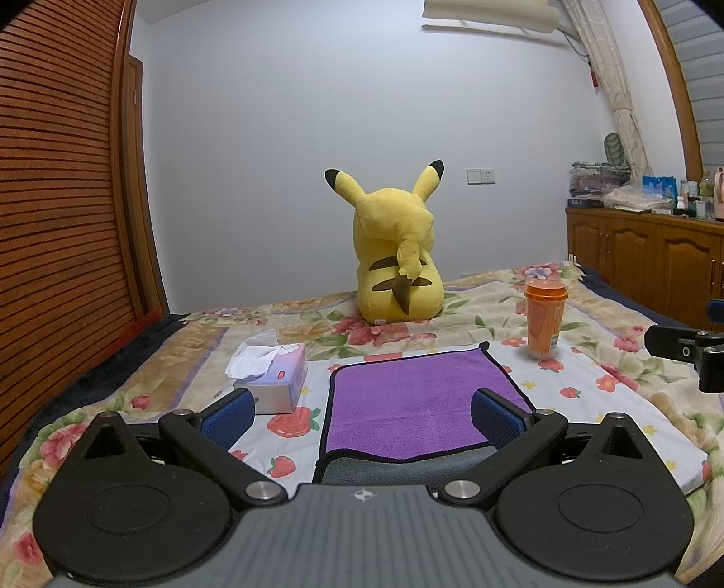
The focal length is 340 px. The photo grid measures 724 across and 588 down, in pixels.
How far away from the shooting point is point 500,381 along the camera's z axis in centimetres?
50.2

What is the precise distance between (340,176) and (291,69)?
3.827 feet

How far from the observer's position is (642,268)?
1.190 meters

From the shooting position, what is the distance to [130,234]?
815 millimetres

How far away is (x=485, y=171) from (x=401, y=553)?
1998 mm

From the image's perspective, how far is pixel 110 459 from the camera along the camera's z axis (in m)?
0.057

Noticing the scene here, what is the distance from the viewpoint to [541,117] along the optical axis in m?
1.605

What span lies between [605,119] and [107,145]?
2.591 m

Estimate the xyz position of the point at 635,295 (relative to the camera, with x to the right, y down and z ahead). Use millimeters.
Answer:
(1338, -92, 1279)

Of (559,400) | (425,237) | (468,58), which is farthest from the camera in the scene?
(468,58)

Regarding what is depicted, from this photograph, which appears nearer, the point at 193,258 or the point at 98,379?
the point at 98,379

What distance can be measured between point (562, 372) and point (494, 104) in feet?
5.816

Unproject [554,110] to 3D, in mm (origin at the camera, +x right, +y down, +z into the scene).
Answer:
(1183, -1276, 1581)

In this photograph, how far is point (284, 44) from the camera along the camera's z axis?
1.440 metres

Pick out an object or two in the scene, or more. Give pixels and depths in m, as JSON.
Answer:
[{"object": "strawberry-print cloth", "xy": [588, 398], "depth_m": 0.411}]

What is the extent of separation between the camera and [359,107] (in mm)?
1596

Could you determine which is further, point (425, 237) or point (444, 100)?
point (444, 100)

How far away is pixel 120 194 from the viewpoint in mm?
760
